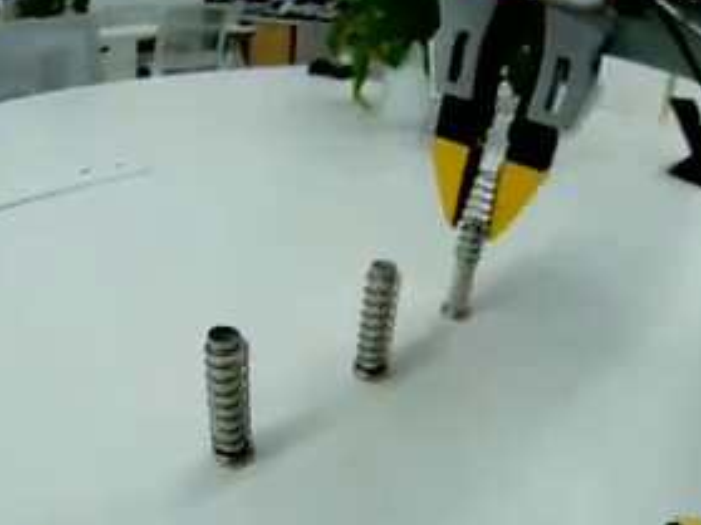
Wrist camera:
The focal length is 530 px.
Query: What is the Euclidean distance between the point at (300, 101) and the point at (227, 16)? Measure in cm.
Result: 256.5
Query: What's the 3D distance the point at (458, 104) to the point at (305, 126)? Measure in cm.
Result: 46.3
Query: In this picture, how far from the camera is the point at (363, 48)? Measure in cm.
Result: 74.4
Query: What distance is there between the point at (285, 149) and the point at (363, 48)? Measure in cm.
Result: 26.0
